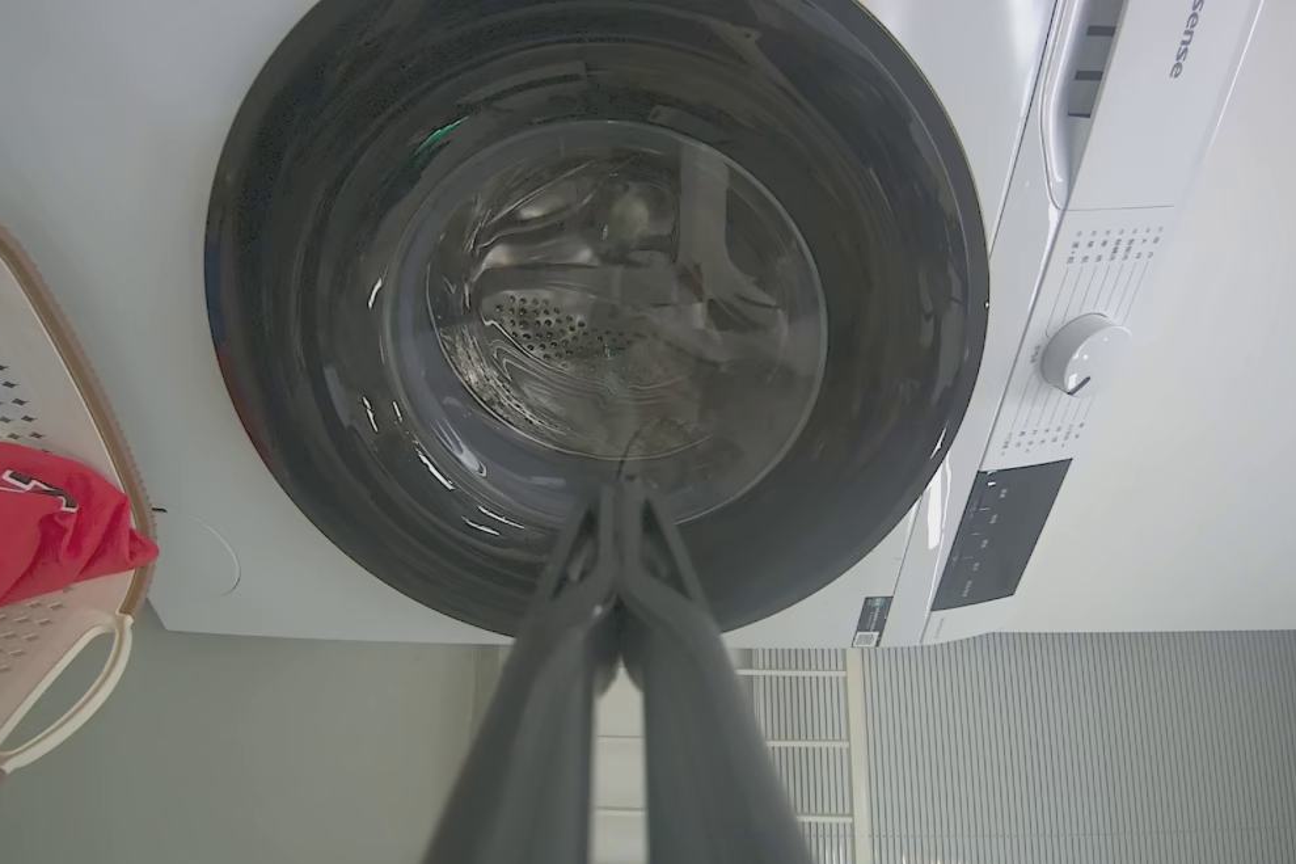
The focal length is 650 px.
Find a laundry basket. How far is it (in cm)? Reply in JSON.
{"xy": [53, 414], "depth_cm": 41.8}
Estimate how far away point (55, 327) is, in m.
0.391
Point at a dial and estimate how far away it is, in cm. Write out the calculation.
Pixel: (1084, 355)
Edge pixels: (1063, 391), (1107, 317)
Apparent size = sqrt((1107 - 1063)**2 + (391 - 317)**2) = 86 px
Real size ~ 5.8 cm
Distance from the camera = focal length * real size / apparent size = 650 * 5.8 / 86 = 43.8 cm
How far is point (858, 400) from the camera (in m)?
0.440
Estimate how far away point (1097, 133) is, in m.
0.375
